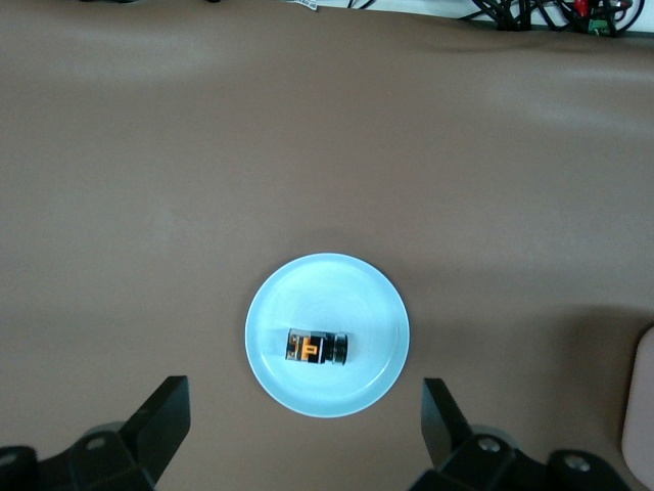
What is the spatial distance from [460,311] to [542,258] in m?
0.118

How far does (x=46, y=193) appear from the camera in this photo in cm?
46.2

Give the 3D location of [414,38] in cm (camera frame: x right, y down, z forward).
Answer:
(10.1, -25.3, 47.2)

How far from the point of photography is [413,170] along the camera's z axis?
471 millimetres

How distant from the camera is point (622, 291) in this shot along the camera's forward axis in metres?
0.476

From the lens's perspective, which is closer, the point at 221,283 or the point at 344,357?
the point at 344,357

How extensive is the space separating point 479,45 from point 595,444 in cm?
50.1

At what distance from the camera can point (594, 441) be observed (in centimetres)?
47.5

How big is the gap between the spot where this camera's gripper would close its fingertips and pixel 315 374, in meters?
0.310

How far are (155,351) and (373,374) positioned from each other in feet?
0.845

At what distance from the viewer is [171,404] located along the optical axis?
0.442 ft

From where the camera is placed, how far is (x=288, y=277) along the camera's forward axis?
459 mm

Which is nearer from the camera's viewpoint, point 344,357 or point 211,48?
point 344,357

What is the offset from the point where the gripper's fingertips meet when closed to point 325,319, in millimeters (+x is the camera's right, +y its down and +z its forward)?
(5, 19, 299)

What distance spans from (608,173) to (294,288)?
0.403 m

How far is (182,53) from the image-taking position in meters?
0.466

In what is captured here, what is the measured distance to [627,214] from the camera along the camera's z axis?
1.564 ft

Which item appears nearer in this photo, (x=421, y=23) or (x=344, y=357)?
(x=344, y=357)

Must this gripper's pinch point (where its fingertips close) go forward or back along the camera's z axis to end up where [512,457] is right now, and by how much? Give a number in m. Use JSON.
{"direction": "back", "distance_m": 0.065}

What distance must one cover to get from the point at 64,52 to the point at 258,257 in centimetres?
33.1

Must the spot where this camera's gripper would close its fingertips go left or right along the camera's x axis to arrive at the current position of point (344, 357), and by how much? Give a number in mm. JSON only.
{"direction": "right", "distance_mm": 26}

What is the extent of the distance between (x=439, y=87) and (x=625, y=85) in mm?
228

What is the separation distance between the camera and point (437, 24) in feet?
1.552

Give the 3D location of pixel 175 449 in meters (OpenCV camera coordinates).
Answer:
(-0.055, 0.071, 0.139)

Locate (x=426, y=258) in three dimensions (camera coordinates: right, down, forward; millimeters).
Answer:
(115, 10, 472)
